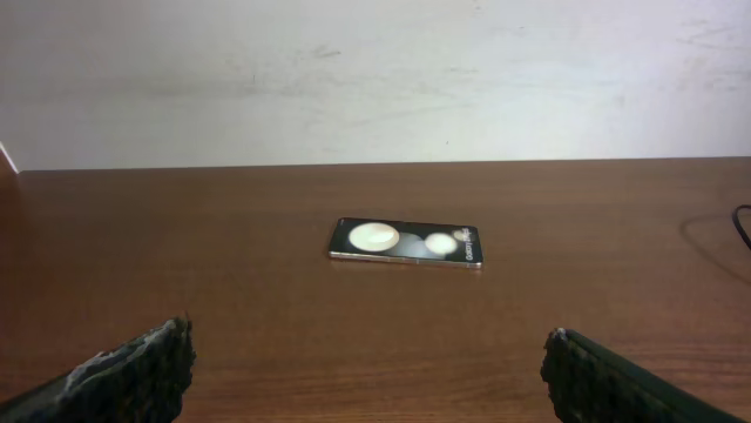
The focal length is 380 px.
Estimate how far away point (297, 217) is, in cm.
49.1
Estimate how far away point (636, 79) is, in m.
0.577
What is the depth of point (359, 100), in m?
0.586
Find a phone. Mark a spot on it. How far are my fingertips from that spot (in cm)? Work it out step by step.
Where the fingertips would meet: at (372, 347), depth ≈ 9.5 cm
Phone: at (371, 240), depth ≈ 43.9 cm
Ahead = object depth - fingertip depth = 43.9 - 9.5 = 34.4 cm
Right of the fingertips ≈ -0.5 cm
Down from the fingertips ≈ -0.1 cm
Distance = sqrt(ahead^2 + right^2 + down^2) = sqrt(34.4^2 + (-0.5)^2 + (-0.1)^2) = 34.4 cm
